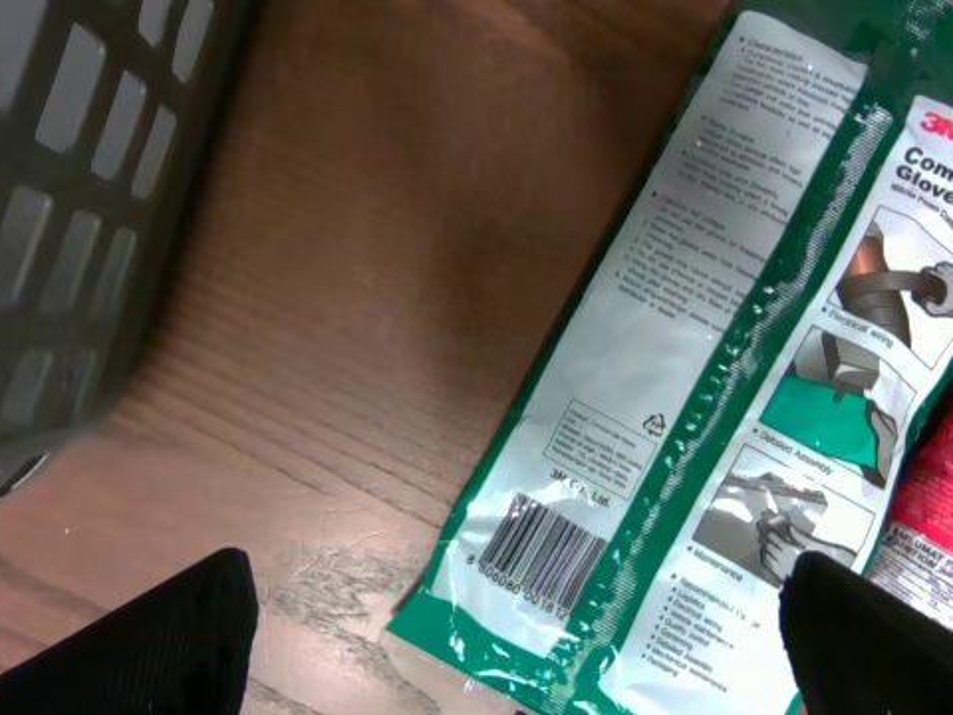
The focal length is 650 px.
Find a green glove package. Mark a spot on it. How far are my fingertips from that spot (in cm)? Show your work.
Where the fingertips would meet: pixel (502, 592), depth ≈ 9.5 cm
Green glove package: pixel (878, 140), depth ≈ 22.2 cm
Ahead = object depth − fingertip depth = 22.2 − 9.5 = 12.7 cm
Right of the fingertips ≈ 12.9 cm
Down from the fingertips ≈ -11.2 cm
Distance = √(ahead² + right² + down²) = √(12.7² + 12.9² + (-11.2)²) = 21.3 cm
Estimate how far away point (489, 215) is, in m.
0.235
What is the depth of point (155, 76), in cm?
17.2
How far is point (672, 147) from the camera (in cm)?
23.0
